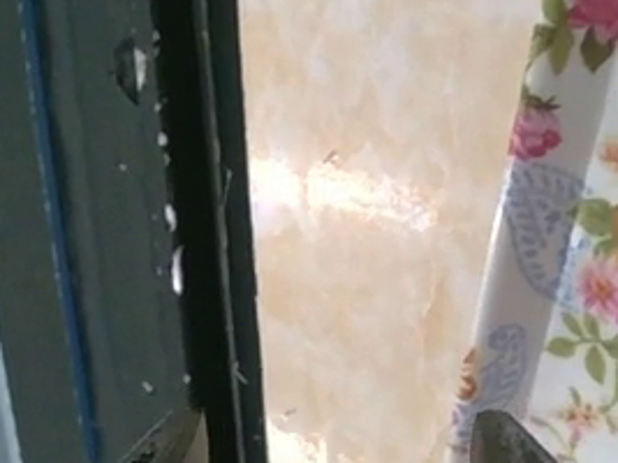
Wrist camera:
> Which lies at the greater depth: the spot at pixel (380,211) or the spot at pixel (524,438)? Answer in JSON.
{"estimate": "spot at pixel (380,211)"}
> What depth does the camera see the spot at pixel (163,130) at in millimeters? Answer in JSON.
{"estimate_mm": 300}
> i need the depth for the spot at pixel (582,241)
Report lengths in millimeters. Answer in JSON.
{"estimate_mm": 204}
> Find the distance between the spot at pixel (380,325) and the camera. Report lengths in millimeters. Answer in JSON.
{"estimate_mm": 256}
